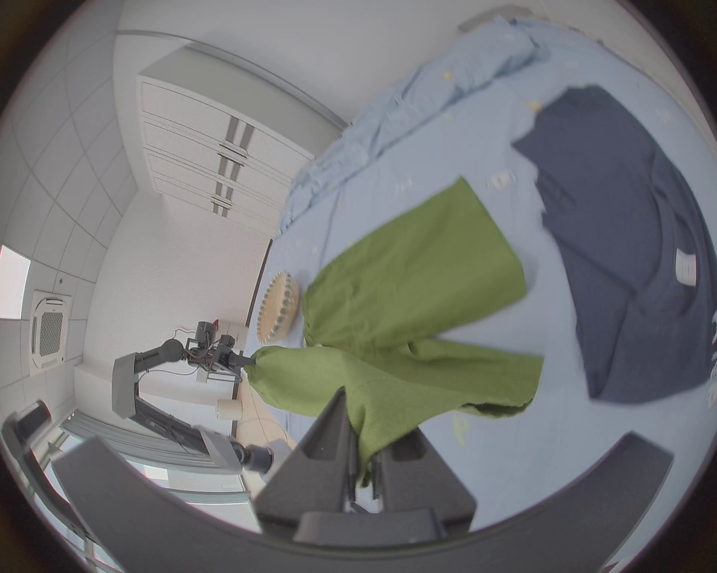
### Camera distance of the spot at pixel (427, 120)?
42.3cm

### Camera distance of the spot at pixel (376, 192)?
49.7cm

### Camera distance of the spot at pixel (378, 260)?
38.8cm

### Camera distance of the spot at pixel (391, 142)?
51.1cm

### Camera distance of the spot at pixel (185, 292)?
251.4cm

